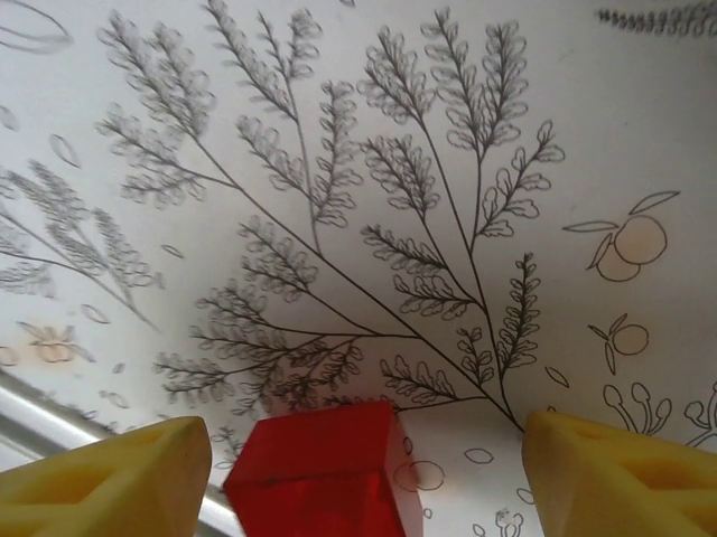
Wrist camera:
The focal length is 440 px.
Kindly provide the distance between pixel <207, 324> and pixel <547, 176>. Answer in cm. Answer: 7.7
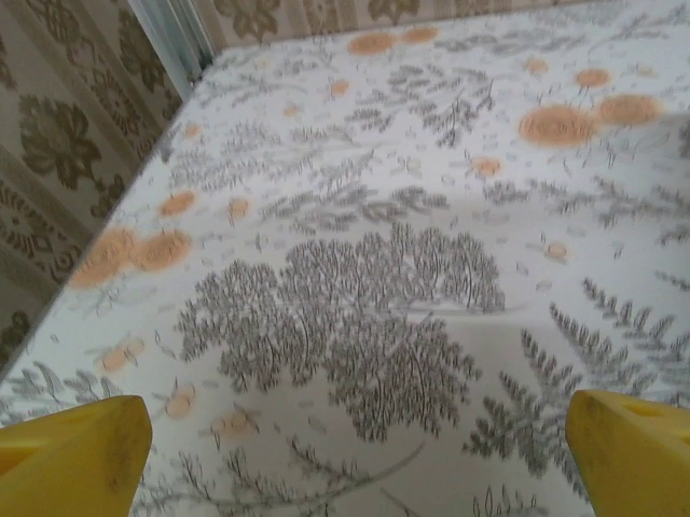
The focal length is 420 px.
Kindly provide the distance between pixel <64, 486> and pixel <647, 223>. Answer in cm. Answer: 22.9
